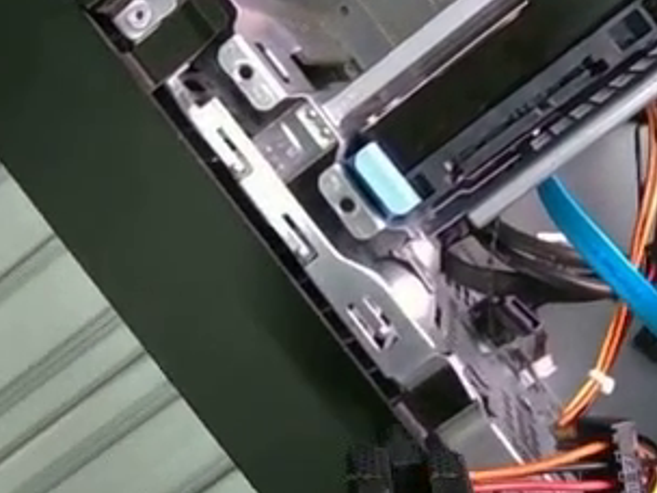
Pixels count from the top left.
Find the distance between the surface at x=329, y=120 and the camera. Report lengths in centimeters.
18.6
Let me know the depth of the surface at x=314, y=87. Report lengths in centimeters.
22.3
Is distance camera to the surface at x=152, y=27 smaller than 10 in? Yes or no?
yes
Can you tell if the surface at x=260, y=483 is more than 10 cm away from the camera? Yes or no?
yes
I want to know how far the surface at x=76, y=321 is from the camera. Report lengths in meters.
0.380
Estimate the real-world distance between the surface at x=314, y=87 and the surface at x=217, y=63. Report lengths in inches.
1.7
